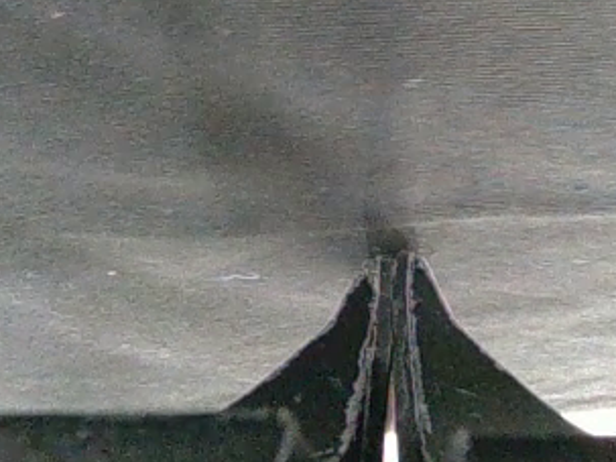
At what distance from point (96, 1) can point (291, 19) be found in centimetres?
2.2

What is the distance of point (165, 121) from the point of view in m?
0.111

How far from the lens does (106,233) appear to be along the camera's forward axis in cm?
13.7

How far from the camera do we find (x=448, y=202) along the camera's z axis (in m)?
0.133

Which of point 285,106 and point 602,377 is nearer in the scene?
point 285,106

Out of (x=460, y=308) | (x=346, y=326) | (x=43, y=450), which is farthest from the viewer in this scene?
(x=460, y=308)

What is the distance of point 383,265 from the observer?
142mm

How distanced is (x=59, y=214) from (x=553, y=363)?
0.438 feet

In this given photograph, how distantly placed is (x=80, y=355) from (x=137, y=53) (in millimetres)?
102

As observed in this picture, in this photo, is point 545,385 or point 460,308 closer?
point 460,308

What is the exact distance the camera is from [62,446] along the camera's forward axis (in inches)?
1.40

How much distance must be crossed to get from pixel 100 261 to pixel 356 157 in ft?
0.174

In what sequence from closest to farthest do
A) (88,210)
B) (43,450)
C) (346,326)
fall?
(43,450)
(346,326)
(88,210)

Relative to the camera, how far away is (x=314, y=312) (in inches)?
6.66

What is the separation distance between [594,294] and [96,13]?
0.122 metres

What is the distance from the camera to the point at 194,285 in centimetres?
15.6

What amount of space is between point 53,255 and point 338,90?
64 mm

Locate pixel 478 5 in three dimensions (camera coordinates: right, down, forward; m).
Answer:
(0.020, -0.027, 0.093)

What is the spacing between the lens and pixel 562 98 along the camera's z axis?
0.357 ft

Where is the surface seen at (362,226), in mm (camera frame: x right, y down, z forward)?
(10, -1, 139)

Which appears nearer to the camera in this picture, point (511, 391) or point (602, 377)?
point (511, 391)

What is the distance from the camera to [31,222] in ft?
0.438

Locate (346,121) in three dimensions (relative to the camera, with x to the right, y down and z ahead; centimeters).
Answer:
(0.6, -1.6, 11.2)
